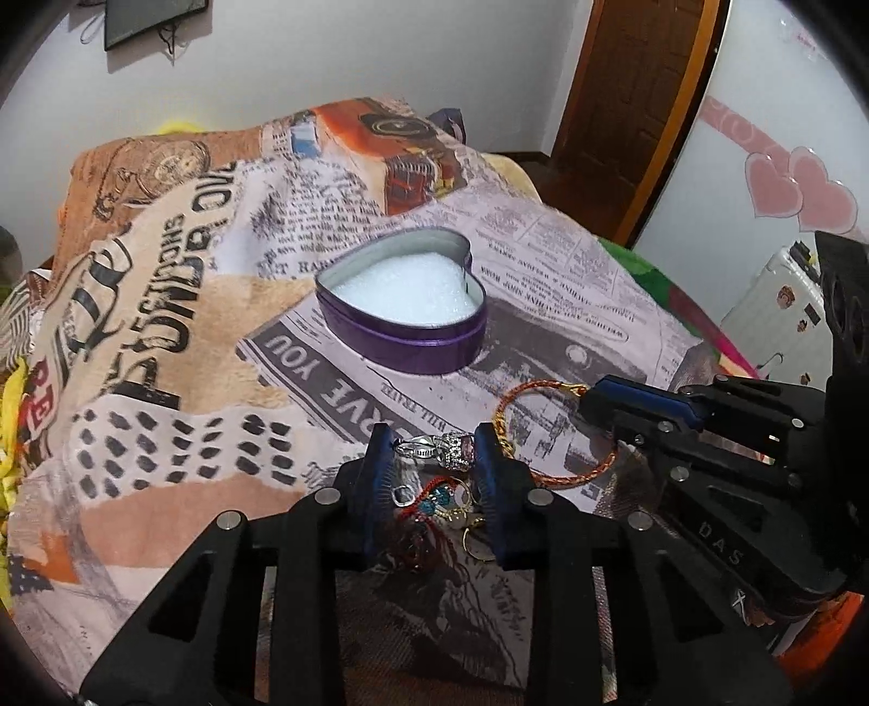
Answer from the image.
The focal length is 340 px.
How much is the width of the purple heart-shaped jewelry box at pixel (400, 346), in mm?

The estimated width of the purple heart-shaped jewelry box at pixel (400, 346) is 90 millimetres.

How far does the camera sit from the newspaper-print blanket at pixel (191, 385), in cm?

The range from the camera to the newspaper-print blanket at pixel (191, 385) is 14.1 centimetres.

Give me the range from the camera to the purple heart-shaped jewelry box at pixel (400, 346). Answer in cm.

Measured from the camera, the purple heart-shaped jewelry box at pixel (400, 346) is 16.7 centimetres away.

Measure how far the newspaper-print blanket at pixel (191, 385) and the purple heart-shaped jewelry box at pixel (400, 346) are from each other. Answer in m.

The distance of the newspaper-print blanket at pixel (191, 385) from the purple heart-shaped jewelry box at pixel (400, 346) is about 0.116 metres.

